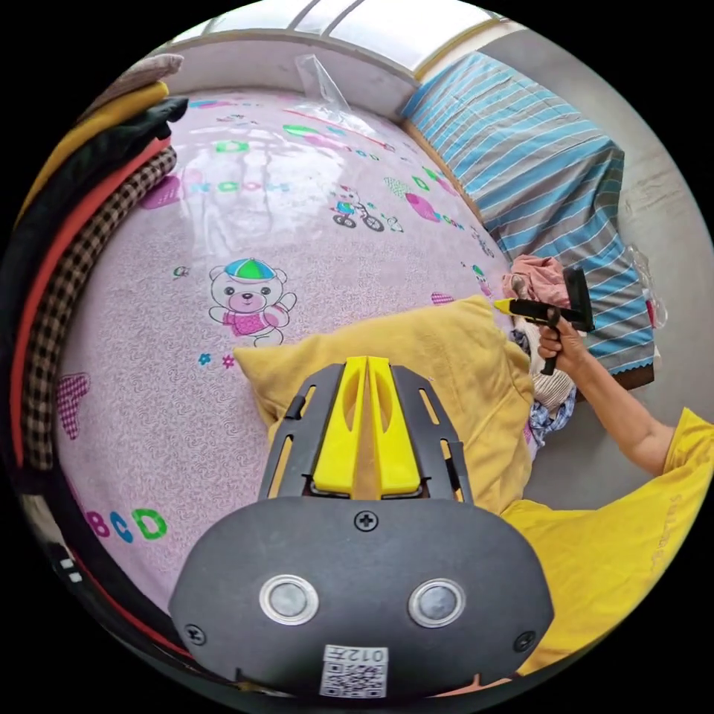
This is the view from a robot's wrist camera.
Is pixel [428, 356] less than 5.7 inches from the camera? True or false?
false
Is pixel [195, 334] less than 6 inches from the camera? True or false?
false
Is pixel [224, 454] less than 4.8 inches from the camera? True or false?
false
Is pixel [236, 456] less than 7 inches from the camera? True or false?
false
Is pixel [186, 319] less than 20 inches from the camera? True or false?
true
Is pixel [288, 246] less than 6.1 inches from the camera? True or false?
false
